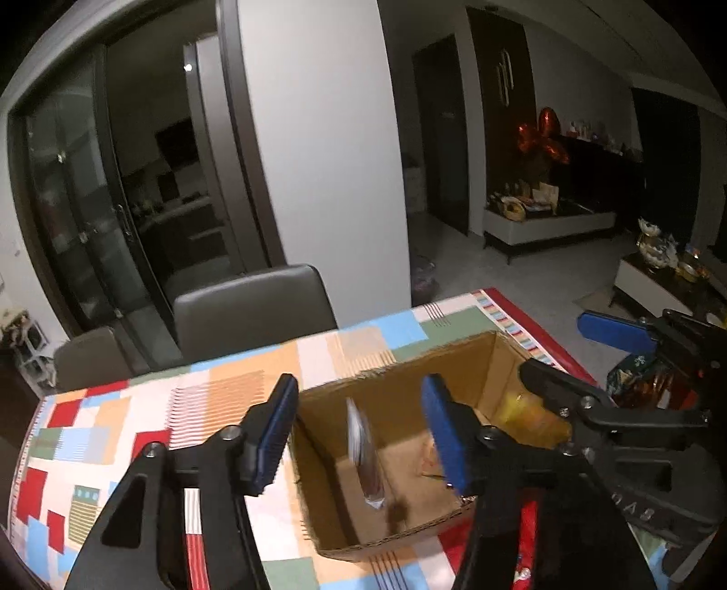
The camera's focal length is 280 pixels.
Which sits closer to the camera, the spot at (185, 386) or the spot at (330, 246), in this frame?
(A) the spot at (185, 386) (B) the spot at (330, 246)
A
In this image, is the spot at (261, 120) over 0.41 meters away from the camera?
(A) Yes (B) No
A
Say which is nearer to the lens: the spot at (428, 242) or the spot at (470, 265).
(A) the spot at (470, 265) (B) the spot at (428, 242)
A
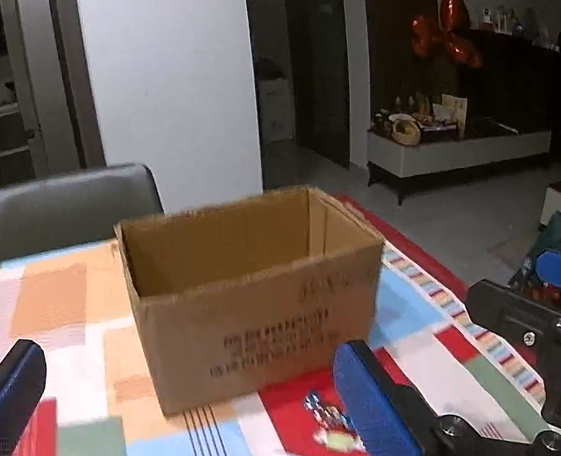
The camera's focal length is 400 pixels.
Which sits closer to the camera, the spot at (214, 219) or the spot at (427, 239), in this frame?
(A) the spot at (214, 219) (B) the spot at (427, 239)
A
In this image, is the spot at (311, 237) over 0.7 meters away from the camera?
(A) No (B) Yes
A
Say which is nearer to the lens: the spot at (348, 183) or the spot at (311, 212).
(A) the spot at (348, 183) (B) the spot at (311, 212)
B
